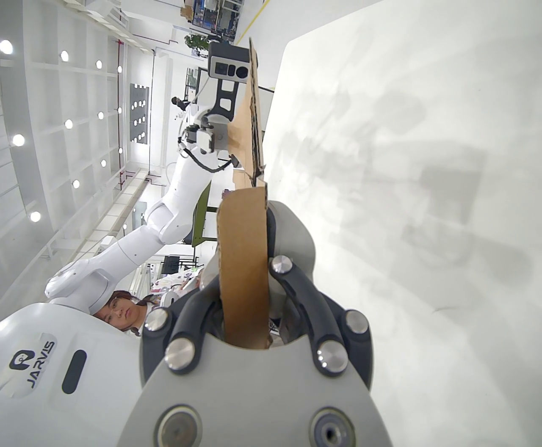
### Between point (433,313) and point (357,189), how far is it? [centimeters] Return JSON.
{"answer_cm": 17.5}

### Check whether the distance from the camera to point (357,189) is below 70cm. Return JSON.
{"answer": true}

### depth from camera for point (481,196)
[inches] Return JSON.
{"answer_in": 6.1}

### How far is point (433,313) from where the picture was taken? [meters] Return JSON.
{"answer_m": 0.182}

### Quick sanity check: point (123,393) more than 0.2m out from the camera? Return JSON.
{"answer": true}

